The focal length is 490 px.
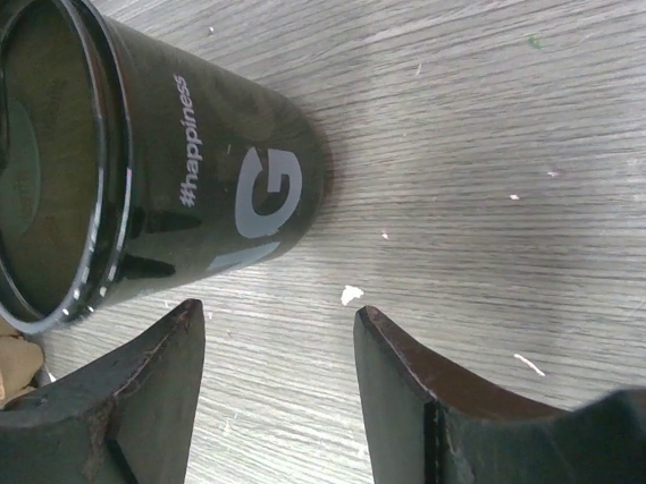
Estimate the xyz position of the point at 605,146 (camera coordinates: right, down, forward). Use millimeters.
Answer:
(74, -25, 135)

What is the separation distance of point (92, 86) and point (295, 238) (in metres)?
0.10

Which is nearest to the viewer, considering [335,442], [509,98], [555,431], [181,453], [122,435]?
[555,431]

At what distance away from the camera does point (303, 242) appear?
0.647 ft

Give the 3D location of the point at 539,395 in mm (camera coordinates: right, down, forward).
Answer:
(65, 46, 150)

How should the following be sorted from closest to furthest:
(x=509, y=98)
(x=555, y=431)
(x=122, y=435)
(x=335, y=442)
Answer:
(x=555, y=431)
(x=122, y=435)
(x=509, y=98)
(x=335, y=442)

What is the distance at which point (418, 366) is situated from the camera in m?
0.10

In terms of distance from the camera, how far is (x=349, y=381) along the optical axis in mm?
191

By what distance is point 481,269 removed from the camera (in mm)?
157

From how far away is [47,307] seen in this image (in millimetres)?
124

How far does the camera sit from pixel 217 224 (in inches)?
5.19

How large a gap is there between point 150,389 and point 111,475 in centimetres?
2.1

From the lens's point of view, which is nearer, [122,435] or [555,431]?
[555,431]

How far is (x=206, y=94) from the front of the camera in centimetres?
12.8

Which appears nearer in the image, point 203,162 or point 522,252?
point 203,162

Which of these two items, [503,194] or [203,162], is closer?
[203,162]

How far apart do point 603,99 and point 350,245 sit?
0.294 ft

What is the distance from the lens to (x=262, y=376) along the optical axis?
0.22 m

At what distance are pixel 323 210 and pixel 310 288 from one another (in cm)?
3.2

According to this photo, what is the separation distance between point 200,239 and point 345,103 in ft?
0.27

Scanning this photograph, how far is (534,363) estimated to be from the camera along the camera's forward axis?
150mm

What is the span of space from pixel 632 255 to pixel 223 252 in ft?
0.36

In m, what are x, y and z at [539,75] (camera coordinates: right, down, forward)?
(0.060, -0.046, 0.142)
